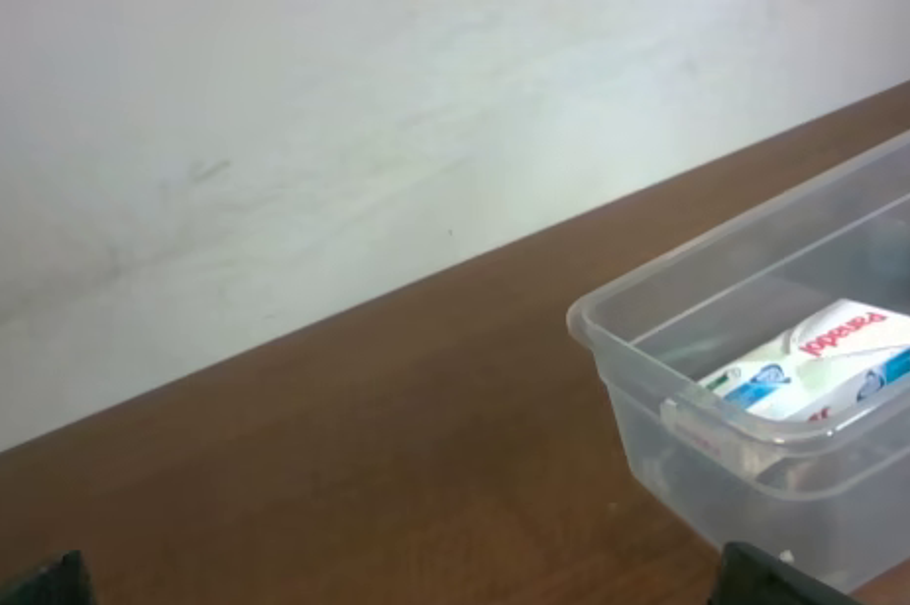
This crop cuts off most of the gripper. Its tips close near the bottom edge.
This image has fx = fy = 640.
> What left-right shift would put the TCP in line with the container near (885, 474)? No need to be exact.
16 cm to the right.
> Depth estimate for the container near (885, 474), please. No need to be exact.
Around 22 cm.
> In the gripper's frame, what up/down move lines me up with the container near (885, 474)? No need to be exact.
6 cm down.
